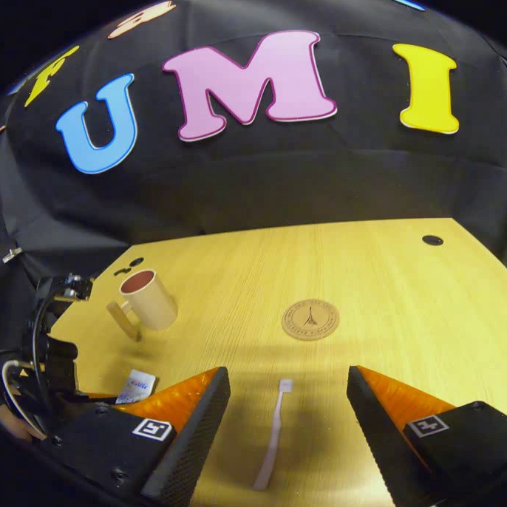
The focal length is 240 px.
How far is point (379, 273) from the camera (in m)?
0.421
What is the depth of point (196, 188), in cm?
56.8
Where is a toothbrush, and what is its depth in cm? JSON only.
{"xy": [274, 435], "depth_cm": 20.4}
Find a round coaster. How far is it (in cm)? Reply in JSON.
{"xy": [310, 320], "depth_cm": 35.6}
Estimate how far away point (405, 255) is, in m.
0.451
